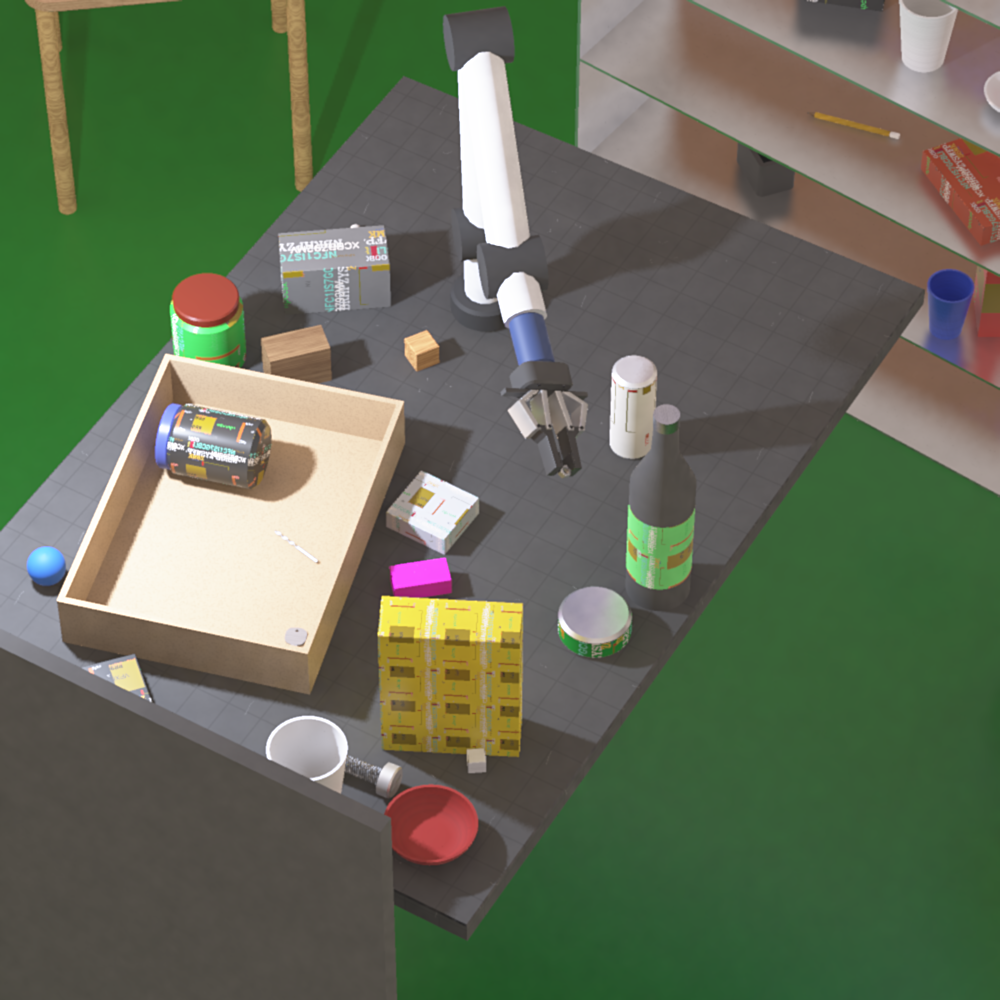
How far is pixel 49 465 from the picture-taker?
581.0 centimetres

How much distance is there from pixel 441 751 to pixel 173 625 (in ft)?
1.110

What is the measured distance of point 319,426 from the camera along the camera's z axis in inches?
184.61

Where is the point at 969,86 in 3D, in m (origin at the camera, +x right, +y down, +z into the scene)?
(0.656, -0.577, 5.387)

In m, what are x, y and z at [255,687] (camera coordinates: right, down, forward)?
(-0.281, 0.216, 4.435)

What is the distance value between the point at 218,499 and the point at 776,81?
1464 millimetres

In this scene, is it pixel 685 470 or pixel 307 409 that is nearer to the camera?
pixel 685 470

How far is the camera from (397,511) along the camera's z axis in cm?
457.3

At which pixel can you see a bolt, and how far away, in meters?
[376,775], 4.321 meters

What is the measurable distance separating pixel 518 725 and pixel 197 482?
564 mm

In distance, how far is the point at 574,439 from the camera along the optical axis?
4.433m

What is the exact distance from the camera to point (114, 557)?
4558 mm

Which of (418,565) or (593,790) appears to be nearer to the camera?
(418,565)

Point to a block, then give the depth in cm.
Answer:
(421, 579), 450.8 cm

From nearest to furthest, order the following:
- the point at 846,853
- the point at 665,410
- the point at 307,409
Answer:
1. the point at 665,410
2. the point at 307,409
3. the point at 846,853

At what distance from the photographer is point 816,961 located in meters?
5.228

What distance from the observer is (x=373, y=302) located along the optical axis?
4821mm

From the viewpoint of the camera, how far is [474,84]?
14.792 ft

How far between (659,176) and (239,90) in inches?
32.65
